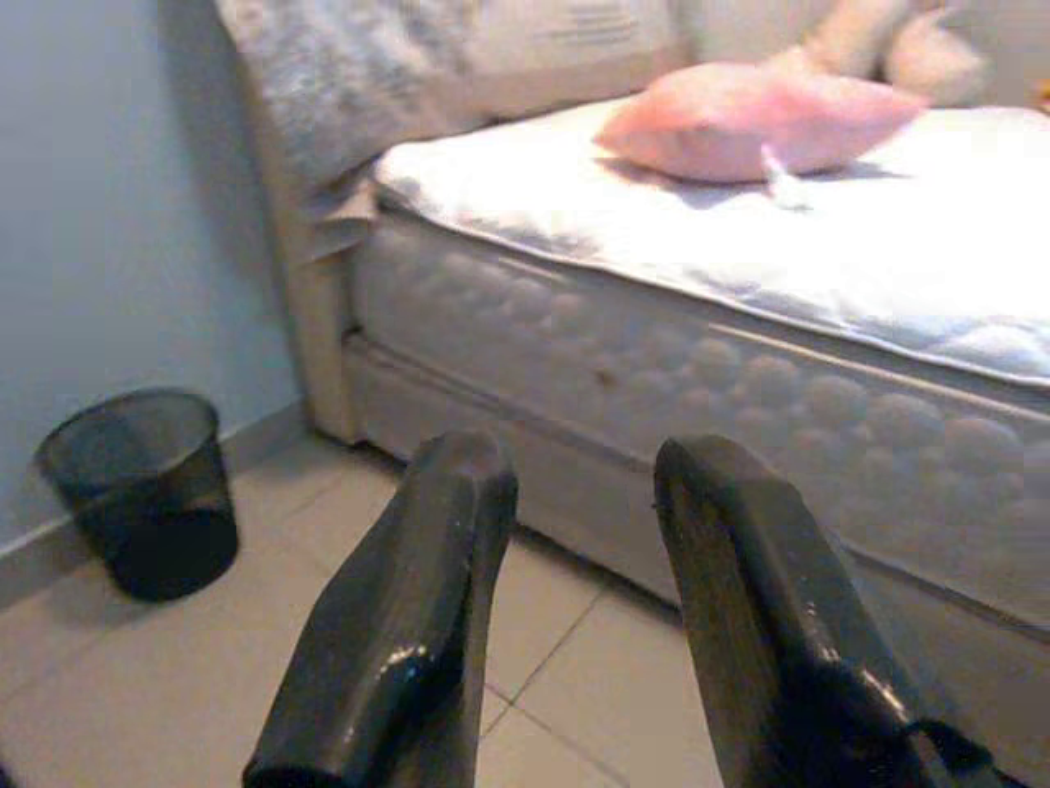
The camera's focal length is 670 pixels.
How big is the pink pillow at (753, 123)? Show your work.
True size ≈ 42.0 cm
Edges: (607, 123), (908, 123)
Size in pixels = 908 - 607 = 301 px
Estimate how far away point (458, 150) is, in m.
1.10
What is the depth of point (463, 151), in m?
1.09
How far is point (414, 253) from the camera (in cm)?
103.8
